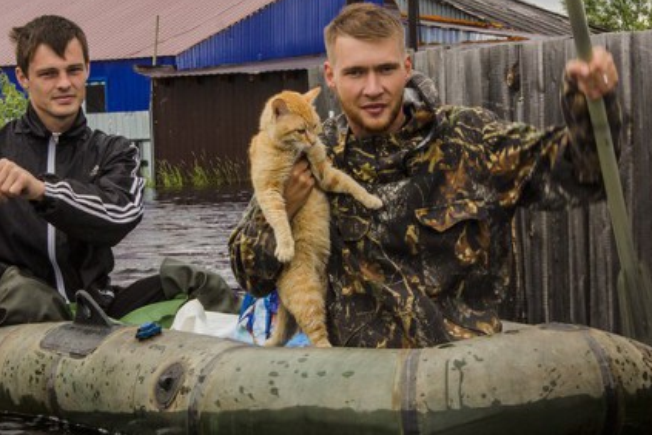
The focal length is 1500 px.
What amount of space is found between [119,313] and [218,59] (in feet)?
80.5

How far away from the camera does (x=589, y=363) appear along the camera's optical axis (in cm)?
592

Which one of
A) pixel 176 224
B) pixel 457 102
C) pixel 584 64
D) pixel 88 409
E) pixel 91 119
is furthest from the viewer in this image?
pixel 91 119

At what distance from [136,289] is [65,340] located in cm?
95

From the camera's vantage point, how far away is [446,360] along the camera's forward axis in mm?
5821

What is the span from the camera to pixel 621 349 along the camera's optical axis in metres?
6.05

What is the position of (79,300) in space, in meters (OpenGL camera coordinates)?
(-1.20, -0.40, -7.27)

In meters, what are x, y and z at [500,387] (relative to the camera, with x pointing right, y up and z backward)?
(0.67, -0.65, -5.78)

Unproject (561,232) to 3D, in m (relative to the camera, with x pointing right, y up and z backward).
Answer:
(1.33, -0.08, -8.53)

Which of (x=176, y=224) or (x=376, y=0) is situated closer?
(x=176, y=224)

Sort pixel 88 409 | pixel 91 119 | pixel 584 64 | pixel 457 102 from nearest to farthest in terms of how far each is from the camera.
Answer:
pixel 584 64 < pixel 88 409 < pixel 457 102 < pixel 91 119

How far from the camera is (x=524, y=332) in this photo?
19.7 ft

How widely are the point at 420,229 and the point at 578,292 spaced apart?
8.60 feet

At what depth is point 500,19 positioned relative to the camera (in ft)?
121

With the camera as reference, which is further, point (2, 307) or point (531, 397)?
point (2, 307)

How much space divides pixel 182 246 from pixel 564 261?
27.9 ft

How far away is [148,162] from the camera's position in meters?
32.8

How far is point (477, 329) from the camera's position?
20.2 ft

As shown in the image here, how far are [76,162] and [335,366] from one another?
7.67 feet

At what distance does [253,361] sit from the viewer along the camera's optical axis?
6.24 metres

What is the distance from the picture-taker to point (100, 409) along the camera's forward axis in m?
6.85

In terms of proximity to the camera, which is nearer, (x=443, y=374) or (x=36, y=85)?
(x=443, y=374)

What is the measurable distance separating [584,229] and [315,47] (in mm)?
25822
